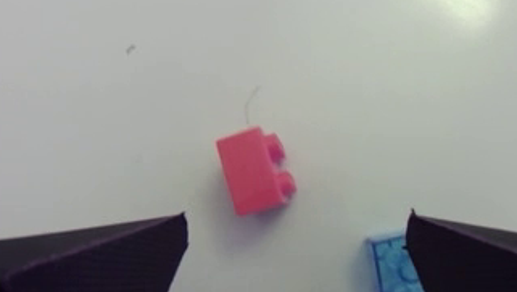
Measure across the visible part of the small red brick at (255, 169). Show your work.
Physical span ~ 3.2 cm
Edges: (243, 131), (268, 209)
Apparent span = sqrt((268 - 243)**2 + (209 - 131)**2) = 82 px
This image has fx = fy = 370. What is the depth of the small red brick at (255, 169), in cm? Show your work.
Depth = focal length * physical span / apparent span = 370 * 3.2 / 82 = 14.4 cm
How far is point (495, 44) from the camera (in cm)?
17.3
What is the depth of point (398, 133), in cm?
16.8
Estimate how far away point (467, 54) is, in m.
0.173
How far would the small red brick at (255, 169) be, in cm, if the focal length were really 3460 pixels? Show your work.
Depth = focal length * physical span / apparent span = 3460 * 3.2 / 82 = 135.0 cm
